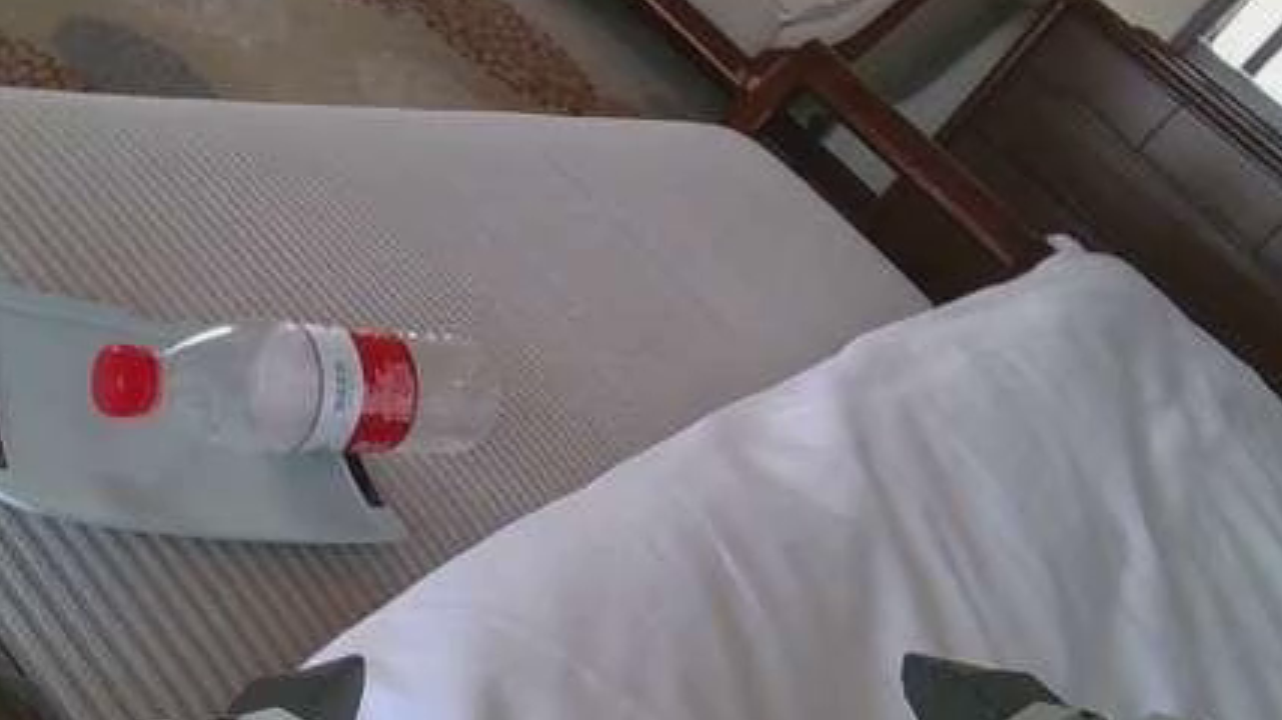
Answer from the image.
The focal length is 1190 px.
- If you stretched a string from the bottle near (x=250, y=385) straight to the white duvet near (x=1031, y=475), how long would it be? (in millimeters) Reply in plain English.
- 442 mm or so.
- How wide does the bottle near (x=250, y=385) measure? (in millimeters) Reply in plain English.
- 61 mm
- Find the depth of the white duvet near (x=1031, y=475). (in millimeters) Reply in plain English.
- Looks like 688 mm.
